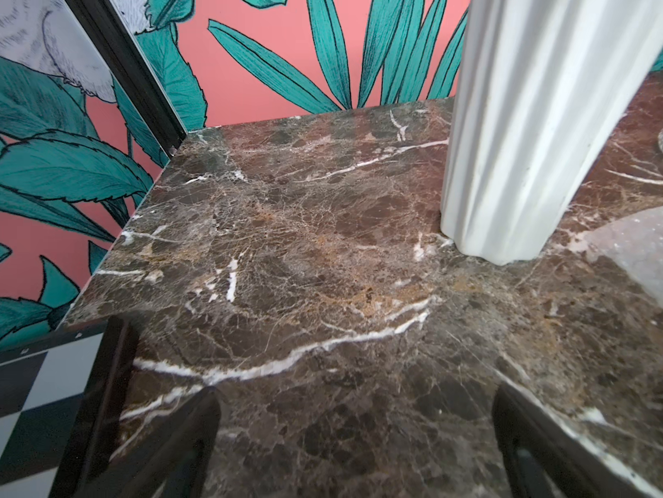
Which lies nearer to the arm's fingertips, the tall white ribbed vase seen at (556, 61) or the checkerboard seen at (28, 386)? Tell me briefly. Answer: Looks like the tall white ribbed vase.
